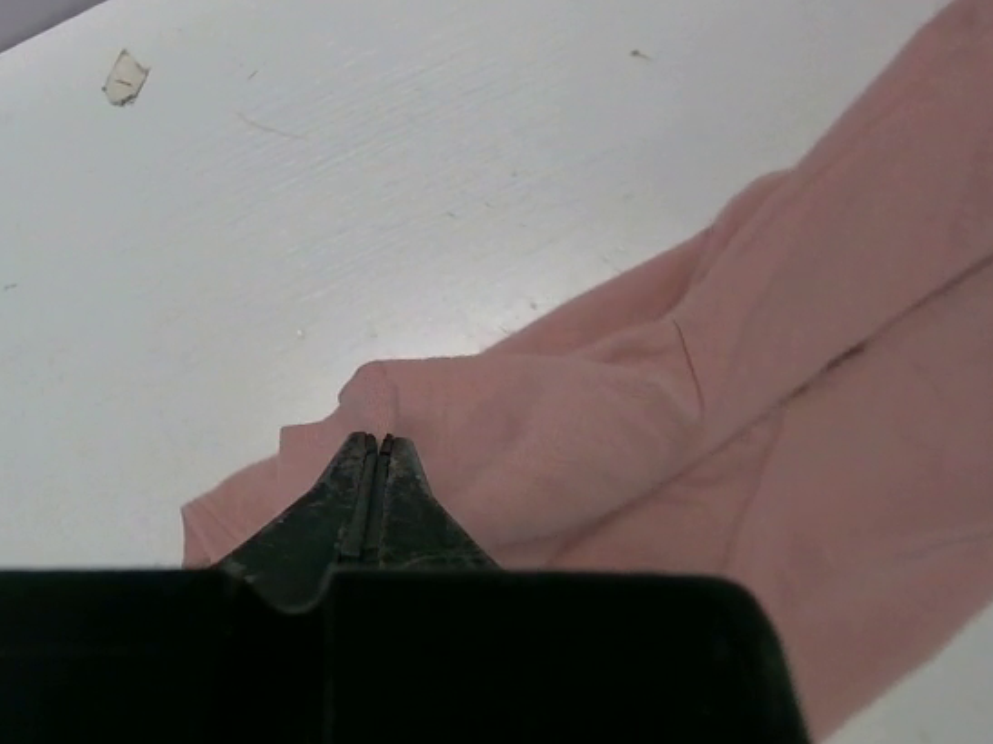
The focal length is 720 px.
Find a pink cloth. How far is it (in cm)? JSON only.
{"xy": [766, 411], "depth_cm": 30.0}
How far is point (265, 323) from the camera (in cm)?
34.2
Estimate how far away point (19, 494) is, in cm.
33.6
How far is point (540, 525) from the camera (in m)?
0.255
